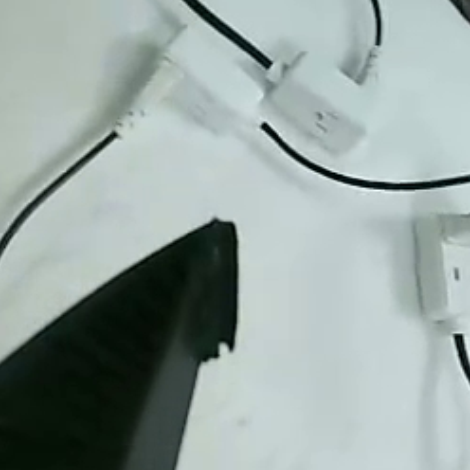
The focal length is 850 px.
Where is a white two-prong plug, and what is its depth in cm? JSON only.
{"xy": [450, 241], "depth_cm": 40.9}
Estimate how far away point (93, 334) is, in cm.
10.5
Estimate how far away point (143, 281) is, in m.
0.115
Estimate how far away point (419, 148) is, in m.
0.445
